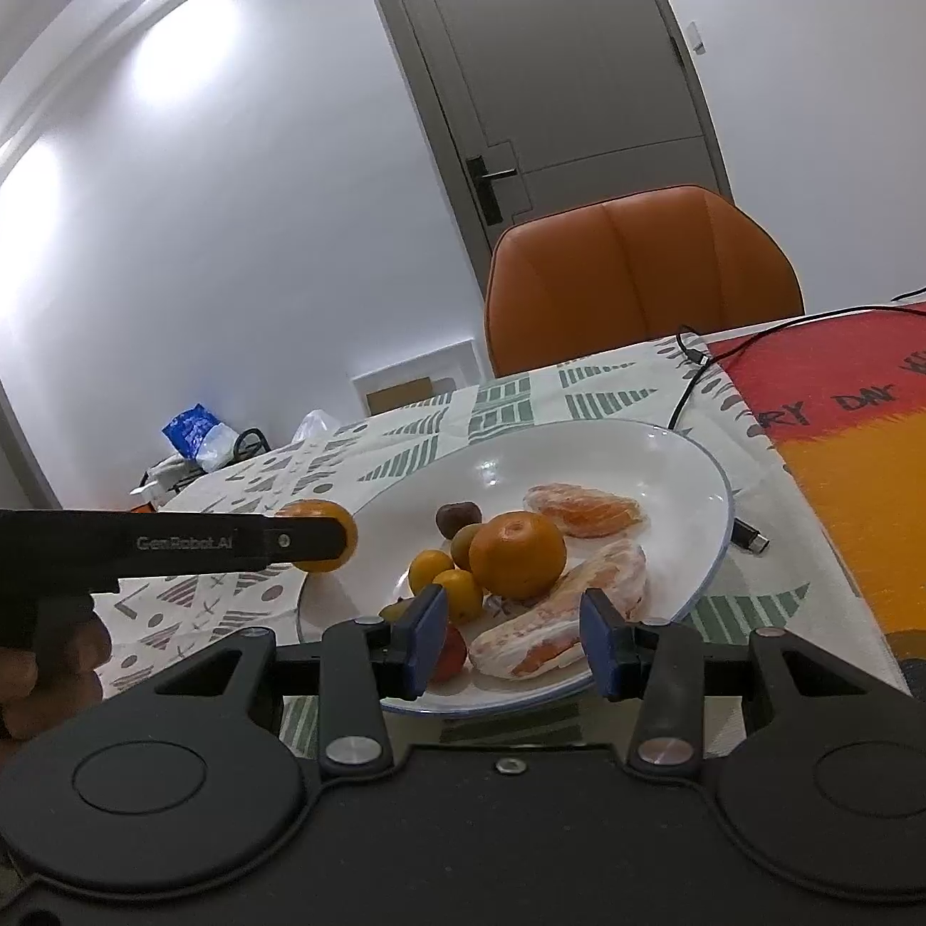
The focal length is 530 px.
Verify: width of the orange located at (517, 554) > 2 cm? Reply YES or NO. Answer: YES
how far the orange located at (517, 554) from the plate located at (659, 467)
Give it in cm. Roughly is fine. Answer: 9
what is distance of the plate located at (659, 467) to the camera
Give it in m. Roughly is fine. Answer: 0.26
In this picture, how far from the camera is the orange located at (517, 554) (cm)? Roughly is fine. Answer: 23
